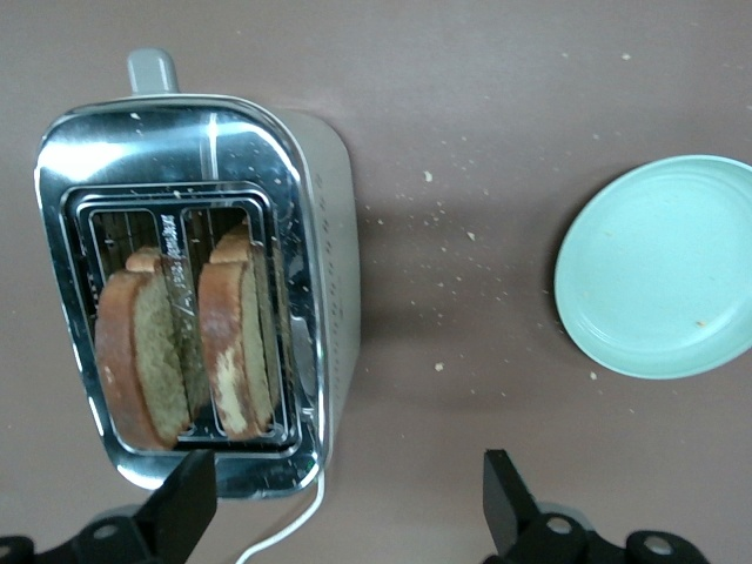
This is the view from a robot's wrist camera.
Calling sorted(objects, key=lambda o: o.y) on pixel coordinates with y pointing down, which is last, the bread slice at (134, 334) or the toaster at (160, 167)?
the bread slice
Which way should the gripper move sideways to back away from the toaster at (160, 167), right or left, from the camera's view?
right
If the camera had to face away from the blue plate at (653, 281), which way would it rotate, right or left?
left
